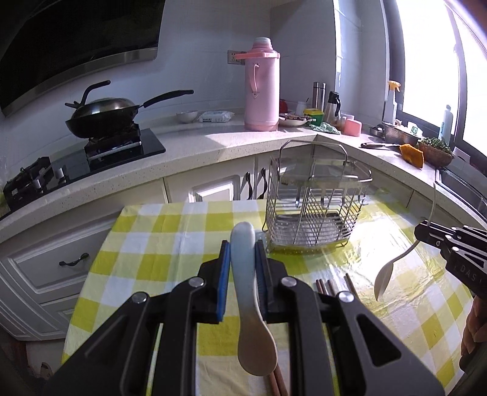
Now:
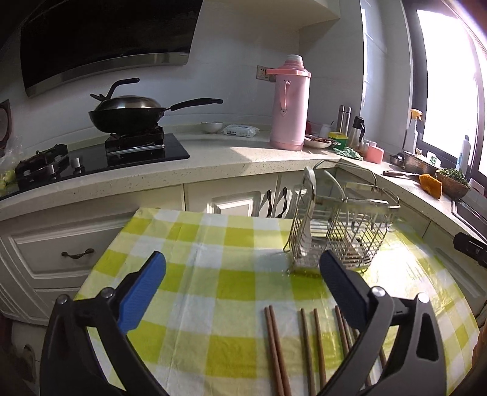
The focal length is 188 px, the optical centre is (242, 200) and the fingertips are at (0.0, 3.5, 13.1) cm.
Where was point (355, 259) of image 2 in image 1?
[333, 233]
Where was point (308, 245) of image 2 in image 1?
[284, 223]
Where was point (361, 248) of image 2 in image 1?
[337, 222]
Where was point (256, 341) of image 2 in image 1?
[241, 319]
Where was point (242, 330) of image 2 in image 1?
[228, 310]
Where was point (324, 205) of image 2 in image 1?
[289, 185]
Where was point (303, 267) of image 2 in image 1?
[280, 245]
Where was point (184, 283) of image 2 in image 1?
[171, 271]
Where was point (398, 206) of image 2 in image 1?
[370, 180]
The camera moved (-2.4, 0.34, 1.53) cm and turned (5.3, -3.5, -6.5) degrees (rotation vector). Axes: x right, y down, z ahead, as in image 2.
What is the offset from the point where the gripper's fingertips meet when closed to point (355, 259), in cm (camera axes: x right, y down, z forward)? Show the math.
In image 1: (333, 233)
Lens distortion: too large to triangulate
Estimated depth ≈ 26.6 cm
Right of the camera ≈ 19.2 cm
Down from the camera ≈ 10.0 cm
Offset = (right, down, depth) − fingertips = (19.2, 10.0, 26.6) − (0.0, 3.5, 13.1) = (19.2, 6.5, 13.5) cm
Would closing now pinch that exact spot? no
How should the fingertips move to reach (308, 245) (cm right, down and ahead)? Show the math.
In image 1: (284, 223)
Lens distortion: too large to triangulate
Estimated depth ≈ 27.3 cm
Right of the camera ≈ 10.2 cm
Down from the camera ≈ 6.9 cm
Offset = (right, down, depth) − fingertips = (10.2, 6.9, 27.3) − (0.0, 3.5, 13.1) = (10.2, 3.4, 14.2) cm
Would closing now pinch that exact spot? no
